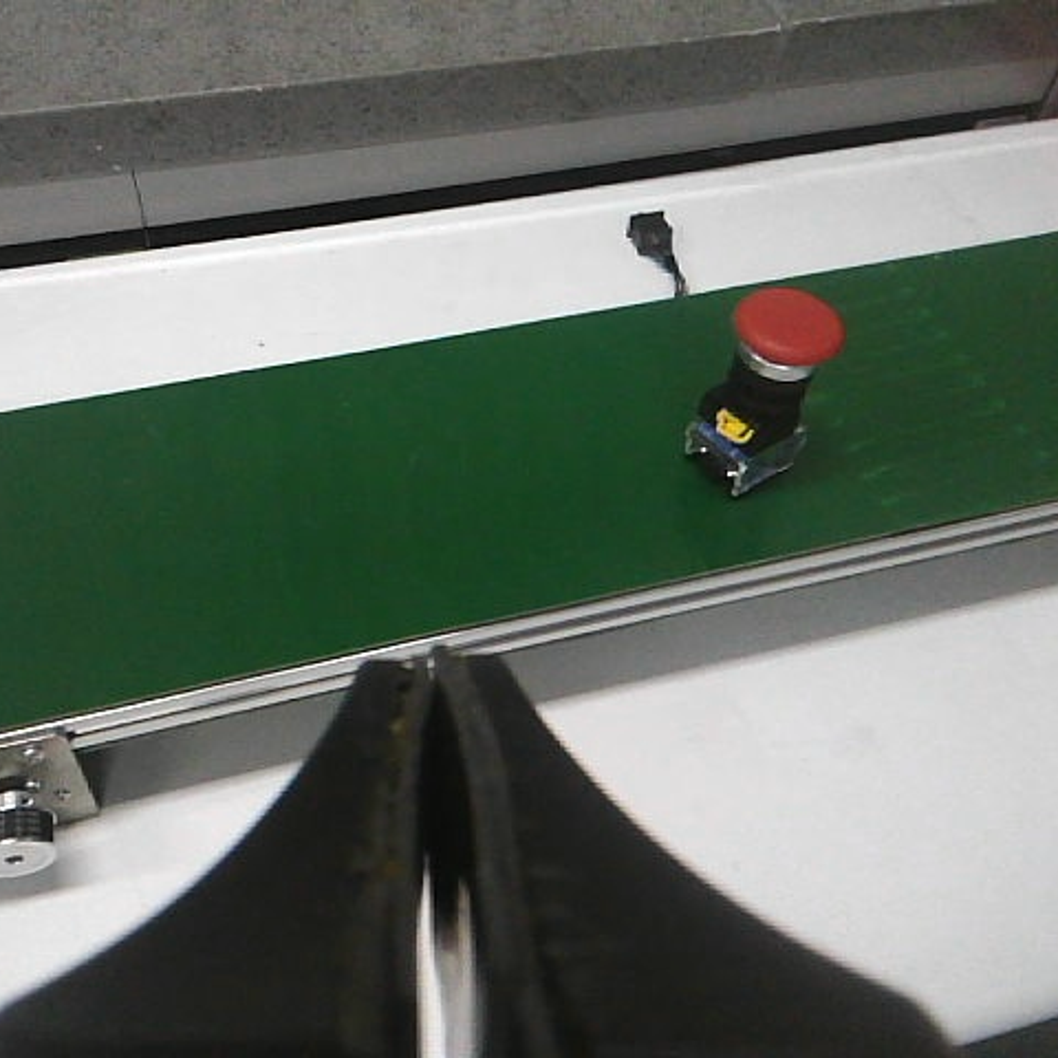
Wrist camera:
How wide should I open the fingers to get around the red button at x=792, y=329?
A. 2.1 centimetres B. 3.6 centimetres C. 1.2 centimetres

B

